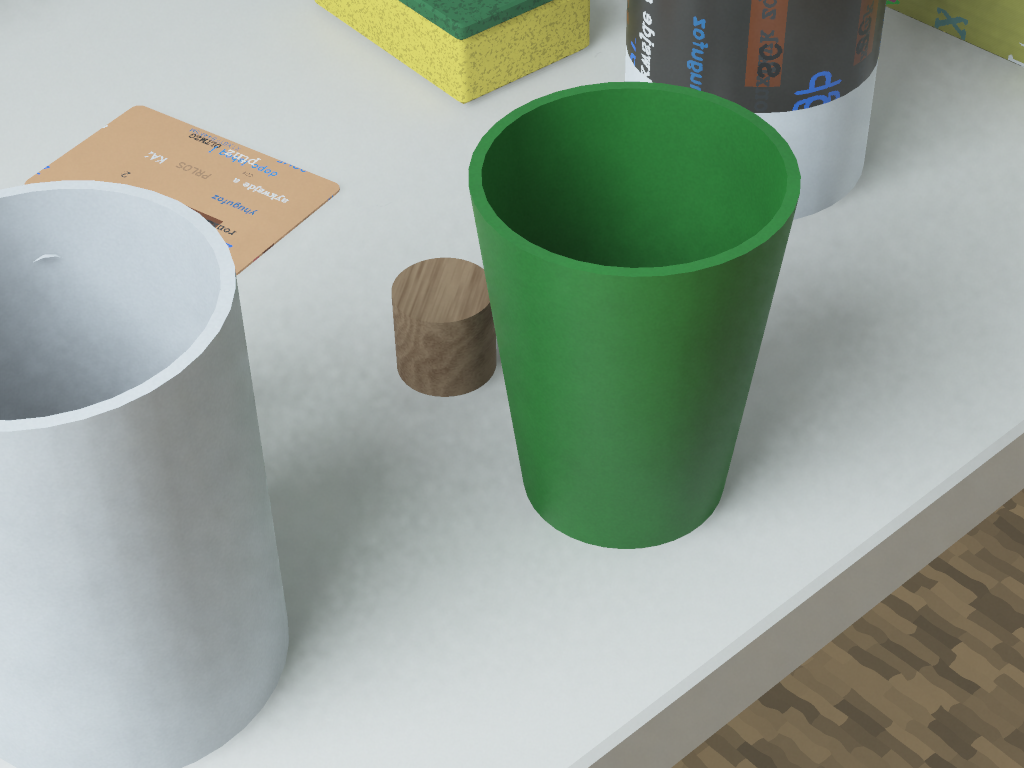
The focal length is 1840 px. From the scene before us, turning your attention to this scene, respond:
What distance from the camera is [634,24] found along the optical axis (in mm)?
540

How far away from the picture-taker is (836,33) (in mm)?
517

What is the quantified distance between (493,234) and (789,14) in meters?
0.151

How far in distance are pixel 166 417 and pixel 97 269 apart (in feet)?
0.227

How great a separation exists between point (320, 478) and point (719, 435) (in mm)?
108

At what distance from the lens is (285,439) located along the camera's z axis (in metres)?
0.490

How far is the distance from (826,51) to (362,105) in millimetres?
163

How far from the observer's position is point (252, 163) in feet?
1.910

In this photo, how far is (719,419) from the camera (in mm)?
433

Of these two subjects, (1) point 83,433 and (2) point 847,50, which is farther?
(2) point 847,50

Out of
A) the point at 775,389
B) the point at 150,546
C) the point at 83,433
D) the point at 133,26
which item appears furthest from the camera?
the point at 133,26

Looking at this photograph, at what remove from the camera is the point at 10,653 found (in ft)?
1.247

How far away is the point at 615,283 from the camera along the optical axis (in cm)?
38.8

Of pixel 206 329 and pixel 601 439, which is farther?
pixel 601 439

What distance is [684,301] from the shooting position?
1.290 ft

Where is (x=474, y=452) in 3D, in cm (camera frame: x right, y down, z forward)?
(-1.0, 1.8, 48.5)

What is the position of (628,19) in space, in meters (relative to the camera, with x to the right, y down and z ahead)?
(0.035, -0.108, 0.547)
